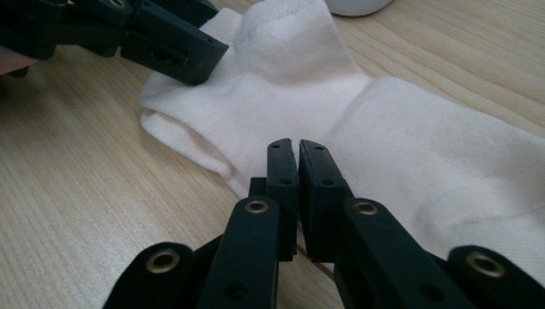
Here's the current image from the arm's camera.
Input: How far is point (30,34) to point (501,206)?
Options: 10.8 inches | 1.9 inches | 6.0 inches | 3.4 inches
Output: 6.0 inches
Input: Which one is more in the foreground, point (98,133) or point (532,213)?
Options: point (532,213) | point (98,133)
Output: point (532,213)
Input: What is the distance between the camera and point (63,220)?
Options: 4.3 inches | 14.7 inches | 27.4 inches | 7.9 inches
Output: 4.3 inches
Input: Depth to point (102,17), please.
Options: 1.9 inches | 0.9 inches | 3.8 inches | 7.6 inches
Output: 3.8 inches
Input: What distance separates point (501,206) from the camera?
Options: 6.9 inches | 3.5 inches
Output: 3.5 inches
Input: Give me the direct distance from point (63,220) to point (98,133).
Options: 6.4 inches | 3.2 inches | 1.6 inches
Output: 1.6 inches
